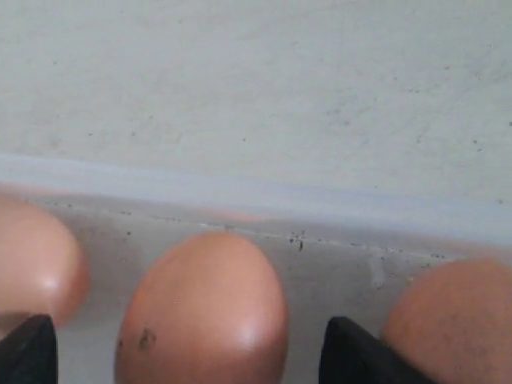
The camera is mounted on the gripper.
Q1. The brown egg at 200,355 within 30 millimeters of the fingers' ends? True or false?
A1. true

